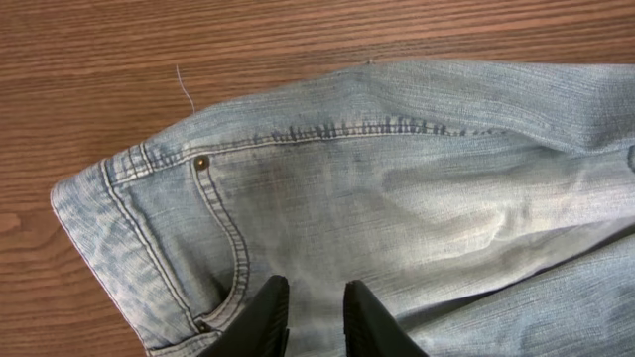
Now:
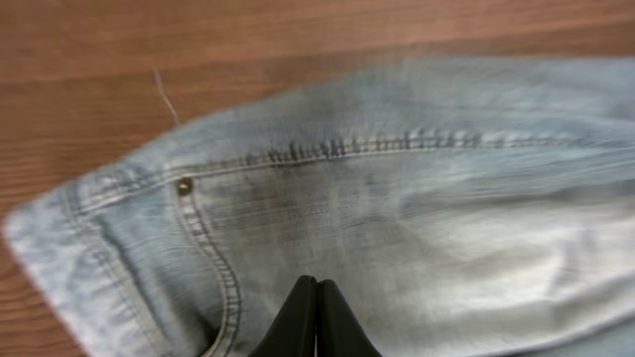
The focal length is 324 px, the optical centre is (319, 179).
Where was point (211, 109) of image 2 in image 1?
[223, 98]
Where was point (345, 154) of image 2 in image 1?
[336, 136]
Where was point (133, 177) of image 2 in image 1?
[158, 155]
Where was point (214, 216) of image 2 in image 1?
[227, 187]
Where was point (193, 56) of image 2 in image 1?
[207, 53]
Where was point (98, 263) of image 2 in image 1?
[129, 228]
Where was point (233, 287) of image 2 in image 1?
[242, 250]
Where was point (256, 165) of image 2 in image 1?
[262, 144]
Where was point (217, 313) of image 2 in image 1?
[229, 274]
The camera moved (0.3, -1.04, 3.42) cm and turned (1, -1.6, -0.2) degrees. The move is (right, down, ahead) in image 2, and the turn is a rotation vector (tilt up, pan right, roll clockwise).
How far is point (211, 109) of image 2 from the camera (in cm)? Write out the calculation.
In image 1: (223, 98)
Lens distortion: small
Corrected for the turn = (223, 98) rotated by (-1, 1.6, 0.2) degrees = (233, 104)
Disparity in x = 233 - 211 = 22 px
Pixels from centre = 233 - 319 = -86 px
Depth = (focal length × move right - pixels from centre × move ahead) / disparity = (324 × 0.3 - (-86) × 3.42) / 22 = (97.2 - (-294.12)) / 22 = 391.32 / 22 = 17.8 cm
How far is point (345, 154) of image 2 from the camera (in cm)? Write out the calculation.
In image 1: (336, 136)
Lens distortion: small
Corrected for the turn = (336, 136) rotated by (-1, 1.6, 0.2) degrees = (345, 142)
Disparity in y = 142 - 154 = -12 px
Pixels from centre = 142 - 179 = -37 px
Depth = (focal length × move down - pixels from centre × move ahead) / disparity = (324 × (-1.04) - (-37) × 3.42) / (-12) = (-336.96 - (-126.54)) / (-12) = -210.42 / (-12) = 17.5 cm
